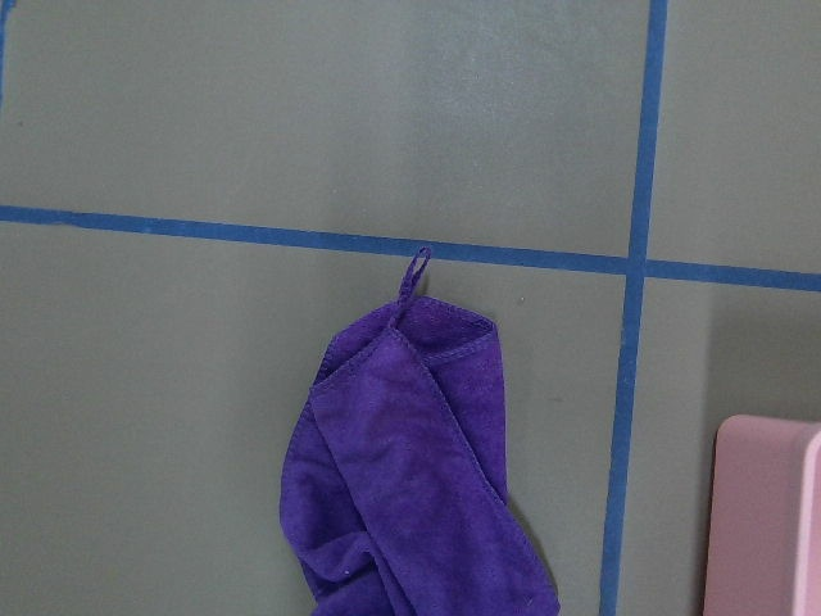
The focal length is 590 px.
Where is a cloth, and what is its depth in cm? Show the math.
Position in the image: (400, 526)
Edge pixels: (283, 478), (503, 428)
Apparent span = √((503 - 283)² + (478 - 428)²) = 226 px
Actual span ≈ 12.8 cm
Distance from the camera = focal length × actual span / apparent span = 590 × 12.8 / 226 = 33.4 cm
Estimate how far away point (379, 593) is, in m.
0.32
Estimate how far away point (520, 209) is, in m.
0.34
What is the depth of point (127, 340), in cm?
35.6
